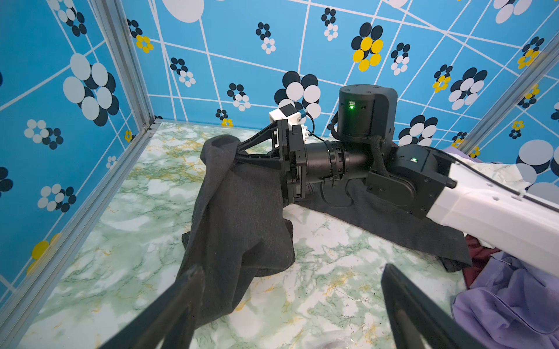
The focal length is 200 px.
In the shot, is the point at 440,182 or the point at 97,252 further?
the point at 97,252

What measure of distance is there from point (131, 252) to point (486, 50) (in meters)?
1.03

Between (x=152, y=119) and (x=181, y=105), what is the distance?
9.8 centimetres

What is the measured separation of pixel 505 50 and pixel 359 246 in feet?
2.44

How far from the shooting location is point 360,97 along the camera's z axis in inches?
9.25

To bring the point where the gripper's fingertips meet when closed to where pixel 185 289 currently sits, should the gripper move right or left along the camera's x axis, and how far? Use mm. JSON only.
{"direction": "left", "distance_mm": 42}

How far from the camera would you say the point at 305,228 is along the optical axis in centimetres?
43.5

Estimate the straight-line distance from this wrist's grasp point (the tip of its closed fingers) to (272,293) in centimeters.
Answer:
29.0

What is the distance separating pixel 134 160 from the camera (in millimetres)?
474

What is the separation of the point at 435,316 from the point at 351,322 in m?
0.34

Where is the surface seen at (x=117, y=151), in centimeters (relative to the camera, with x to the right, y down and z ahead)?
(-44.6, -2.8, 50.3)

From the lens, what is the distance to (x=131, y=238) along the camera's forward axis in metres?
0.35

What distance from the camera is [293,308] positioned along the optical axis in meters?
0.33

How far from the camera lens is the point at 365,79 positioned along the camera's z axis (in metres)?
0.62

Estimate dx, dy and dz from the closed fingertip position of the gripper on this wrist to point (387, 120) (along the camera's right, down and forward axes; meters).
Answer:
(0.118, -0.099, 0.141)

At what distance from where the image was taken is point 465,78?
654 mm

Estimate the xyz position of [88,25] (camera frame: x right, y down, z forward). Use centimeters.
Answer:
(-41.6, -26.4, 40.0)

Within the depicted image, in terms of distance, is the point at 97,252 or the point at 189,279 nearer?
the point at 189,279

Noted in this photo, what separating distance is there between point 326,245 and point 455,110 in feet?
2.35

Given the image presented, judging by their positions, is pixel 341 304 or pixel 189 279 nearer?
pixel 189 279

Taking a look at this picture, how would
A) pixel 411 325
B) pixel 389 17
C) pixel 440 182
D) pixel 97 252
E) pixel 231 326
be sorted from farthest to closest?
pixel 389 17 → pixel 97 252 → pixel 231 326 → pixel 440 182 → pixel 411 325

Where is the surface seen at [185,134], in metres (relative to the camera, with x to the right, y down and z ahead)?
(-0.305, -0.080, 0.568)

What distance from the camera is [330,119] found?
70.0 cm

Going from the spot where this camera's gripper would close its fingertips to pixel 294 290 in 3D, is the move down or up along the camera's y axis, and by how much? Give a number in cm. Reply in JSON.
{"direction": "down", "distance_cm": 15.9}

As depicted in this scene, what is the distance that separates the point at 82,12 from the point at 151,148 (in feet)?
0.91

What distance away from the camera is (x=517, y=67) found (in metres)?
0.65

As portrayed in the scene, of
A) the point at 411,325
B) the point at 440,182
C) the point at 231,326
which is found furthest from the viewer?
the point at 231,326
